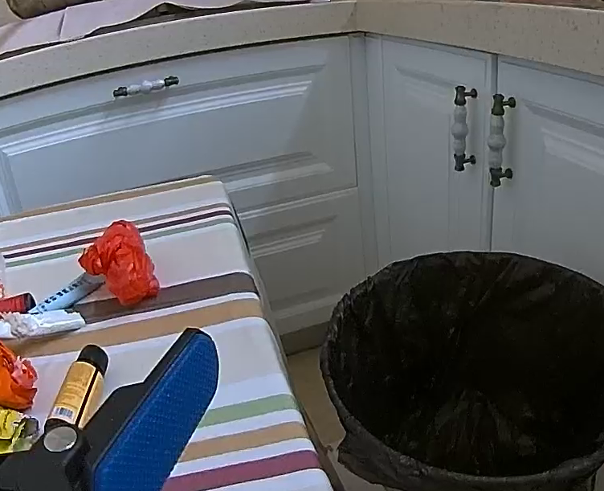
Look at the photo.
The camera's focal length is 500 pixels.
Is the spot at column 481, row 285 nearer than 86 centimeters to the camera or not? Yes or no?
Yes.

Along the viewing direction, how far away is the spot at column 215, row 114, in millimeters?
Estimated at 878 millimeters.

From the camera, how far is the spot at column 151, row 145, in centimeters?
I'd say 86.8 centimeters.

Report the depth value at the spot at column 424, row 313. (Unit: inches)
Estimated at 19.4 inches.

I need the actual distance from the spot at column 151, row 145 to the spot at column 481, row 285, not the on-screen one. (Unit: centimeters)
Close to 64.0 centimeters.

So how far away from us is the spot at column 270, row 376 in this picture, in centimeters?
Somewhere near 27.7 centimeters.

